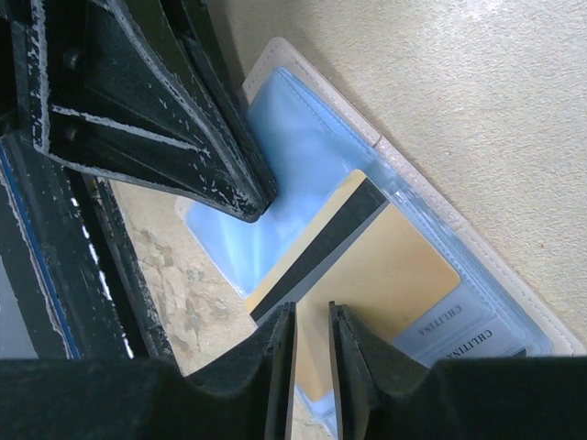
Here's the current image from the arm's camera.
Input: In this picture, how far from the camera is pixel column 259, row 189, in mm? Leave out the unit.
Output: 154
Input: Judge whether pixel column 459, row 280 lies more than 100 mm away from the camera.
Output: yes
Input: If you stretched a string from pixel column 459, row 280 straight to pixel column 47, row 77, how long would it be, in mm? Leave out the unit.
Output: 142
